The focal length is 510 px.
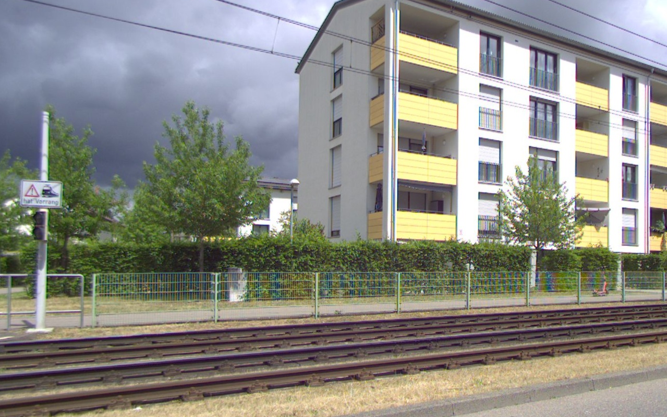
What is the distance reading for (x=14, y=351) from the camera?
880 cm

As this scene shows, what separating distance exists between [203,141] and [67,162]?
581cm

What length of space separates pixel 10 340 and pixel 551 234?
21.0 metres

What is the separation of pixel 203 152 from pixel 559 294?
14.1 metres

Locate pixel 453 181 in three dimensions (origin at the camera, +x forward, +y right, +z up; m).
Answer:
(25.74, 6.13, 1.30)

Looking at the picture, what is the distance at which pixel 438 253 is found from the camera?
21.2 meters

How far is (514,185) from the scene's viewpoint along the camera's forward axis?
970 inches

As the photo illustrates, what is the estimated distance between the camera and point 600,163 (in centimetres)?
3110

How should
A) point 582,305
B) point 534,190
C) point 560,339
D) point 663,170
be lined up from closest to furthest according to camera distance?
1. point 560,339
2. point 582,305
3. point 534,190
4. point 663,170

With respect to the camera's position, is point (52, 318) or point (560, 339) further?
point (52, 318)

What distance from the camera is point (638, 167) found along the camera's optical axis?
105ft

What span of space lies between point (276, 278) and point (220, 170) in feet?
13.4

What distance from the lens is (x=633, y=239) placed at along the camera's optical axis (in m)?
31.4

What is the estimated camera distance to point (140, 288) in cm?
1958

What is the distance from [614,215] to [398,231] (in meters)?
15.9

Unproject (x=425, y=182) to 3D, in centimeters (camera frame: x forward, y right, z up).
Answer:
(2533, 457, 123)

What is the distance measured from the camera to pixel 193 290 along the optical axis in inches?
798

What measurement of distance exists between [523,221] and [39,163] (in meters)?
20.7

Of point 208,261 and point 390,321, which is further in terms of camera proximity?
point 208,261

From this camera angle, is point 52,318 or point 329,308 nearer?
point 52,318

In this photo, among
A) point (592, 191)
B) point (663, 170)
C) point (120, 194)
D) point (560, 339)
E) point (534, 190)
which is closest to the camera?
point (560, 339)

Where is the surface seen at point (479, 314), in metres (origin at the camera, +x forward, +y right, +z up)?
(13.63, 4.01, -2.79)

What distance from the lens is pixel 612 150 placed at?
102 feet
